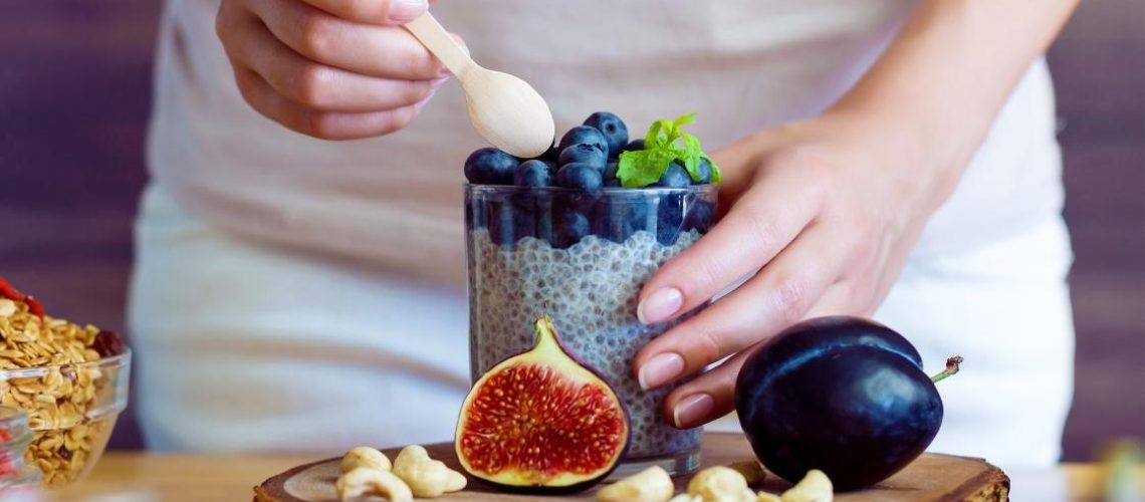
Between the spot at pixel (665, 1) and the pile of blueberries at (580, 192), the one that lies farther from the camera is the spot at pixel (665, 1).
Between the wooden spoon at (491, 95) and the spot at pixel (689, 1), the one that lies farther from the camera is the spot at pixel (689, 1).
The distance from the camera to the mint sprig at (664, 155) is 24.7 inches.
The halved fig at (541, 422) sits 25.0 inches from the camera.
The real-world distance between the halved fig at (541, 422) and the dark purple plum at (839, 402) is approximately 3.9 inches.
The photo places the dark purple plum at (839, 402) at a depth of 23.4 inches.
